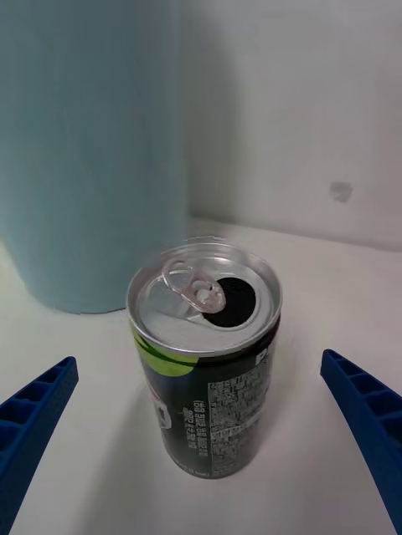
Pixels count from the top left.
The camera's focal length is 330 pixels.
How wide is the can located at x=205, y=333, so I know how far to open the claw in centimetres? Round it. 5 centimeters
Which lies at the greater depth: the can located at x=205, y=333 or the light blue bin located at x=91, y=165? the light blue bin
